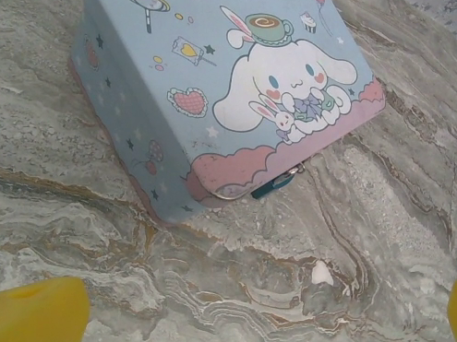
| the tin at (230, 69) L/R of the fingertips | Left |
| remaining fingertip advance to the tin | 12.2 centimeters |
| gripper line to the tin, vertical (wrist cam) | 3.4 centimeters up |
